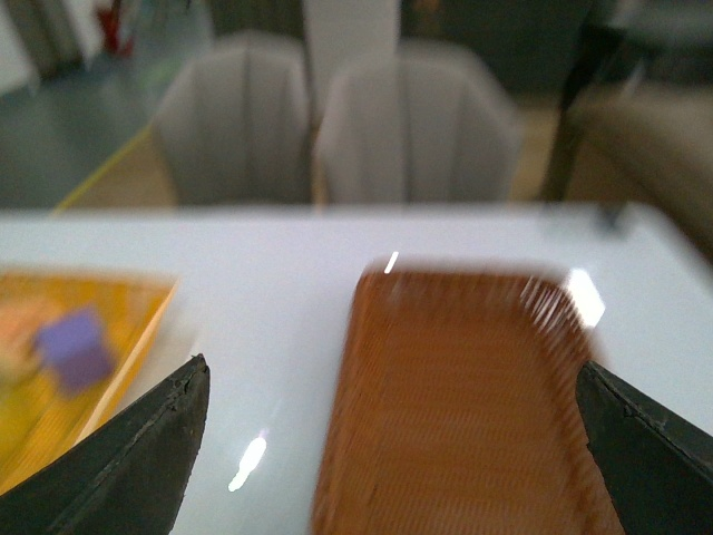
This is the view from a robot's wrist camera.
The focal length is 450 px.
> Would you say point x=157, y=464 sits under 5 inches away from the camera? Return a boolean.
True
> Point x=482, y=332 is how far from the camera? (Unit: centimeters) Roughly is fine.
49 centimeters
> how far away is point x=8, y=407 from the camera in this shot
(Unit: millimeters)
432 millimeters
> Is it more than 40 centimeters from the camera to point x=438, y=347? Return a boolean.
True
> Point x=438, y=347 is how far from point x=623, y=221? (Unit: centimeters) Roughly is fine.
44 centimeters
